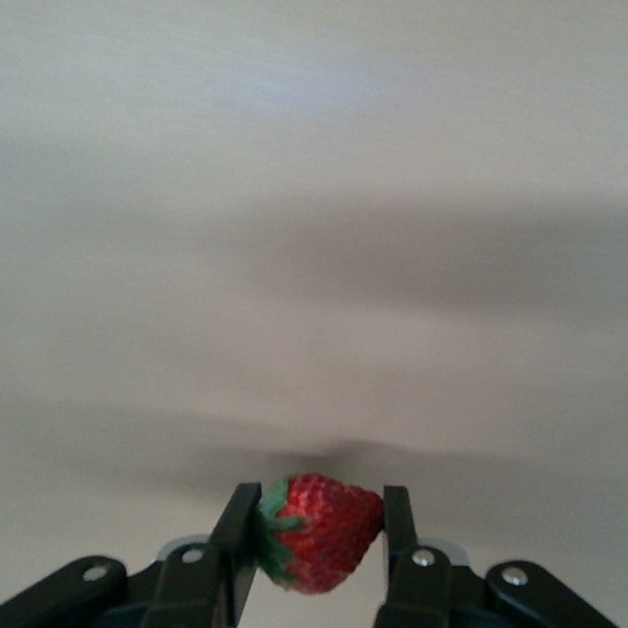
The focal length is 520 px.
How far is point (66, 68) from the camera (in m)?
0.146
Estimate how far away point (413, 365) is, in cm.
16.8
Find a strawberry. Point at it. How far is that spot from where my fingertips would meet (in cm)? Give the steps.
Where the fingertips would meet: at (324, 515), depth: about 16.4 cm
Strawberry: at (318, 524), depth: about 13.5 cm
Forward = object depth - fingertip depth = 13.5 - 16.4 = -2.9 cm
Right of the fingertips: about 0.0 cm
Down from the fingertips: about -0.8 cm
Distance = sqrt(forward^2 + right^2 + down^2) = sqrt((-2.9)^2 + 0.0^2 + (-0.8)^2) = 3.0 cm
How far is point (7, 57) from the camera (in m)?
0.146
